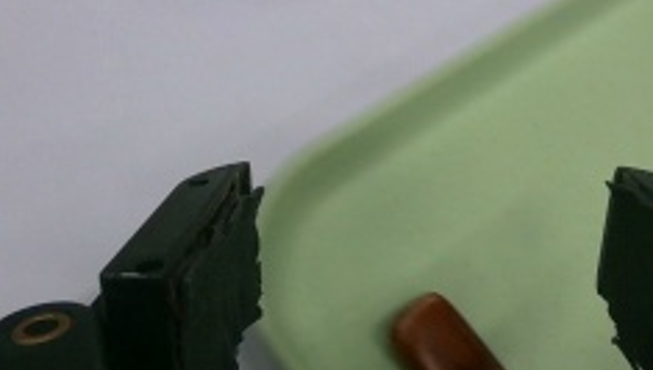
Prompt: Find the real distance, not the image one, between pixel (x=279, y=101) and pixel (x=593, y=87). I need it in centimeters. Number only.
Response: 8.8

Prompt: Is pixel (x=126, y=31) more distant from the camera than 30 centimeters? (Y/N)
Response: N

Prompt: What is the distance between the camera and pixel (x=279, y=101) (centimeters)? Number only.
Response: 16.5

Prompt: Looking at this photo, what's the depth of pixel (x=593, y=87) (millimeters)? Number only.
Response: 166

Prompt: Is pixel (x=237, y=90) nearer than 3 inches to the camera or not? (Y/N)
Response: N

